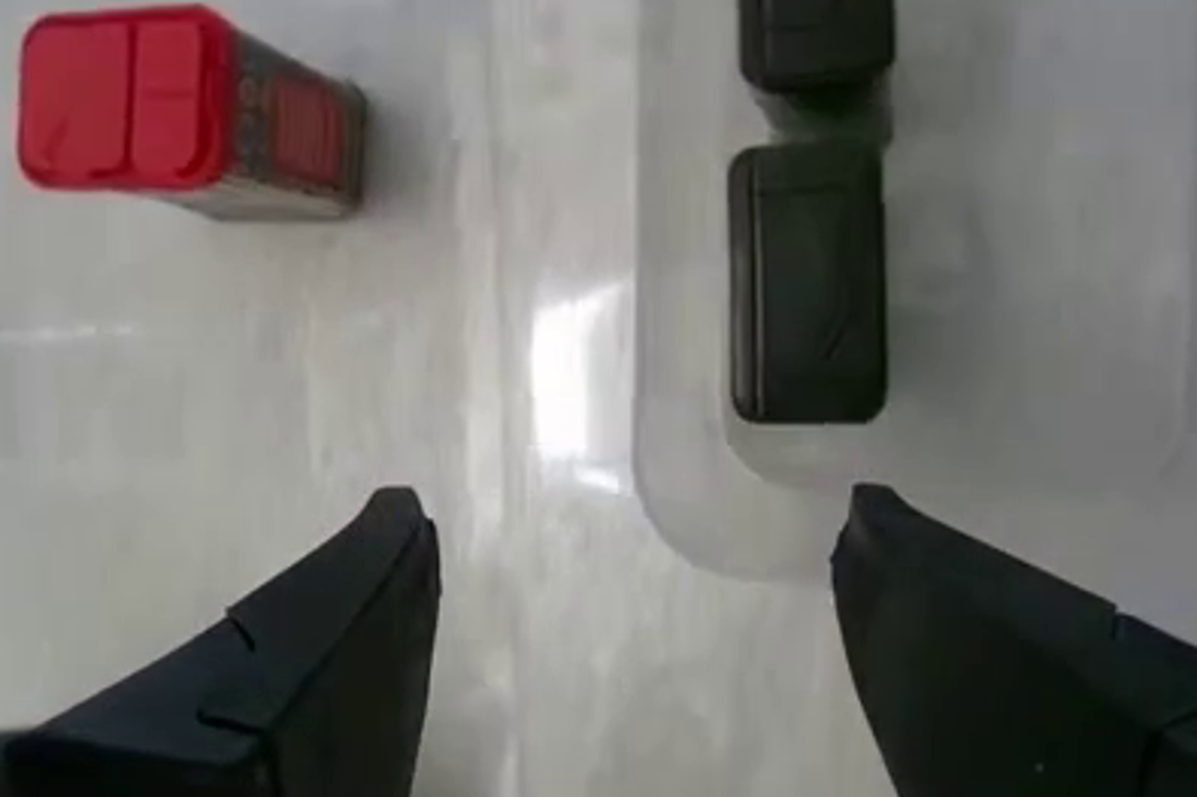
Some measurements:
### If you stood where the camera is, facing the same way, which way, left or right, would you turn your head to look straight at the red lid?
left

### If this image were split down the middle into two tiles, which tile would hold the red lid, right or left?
left

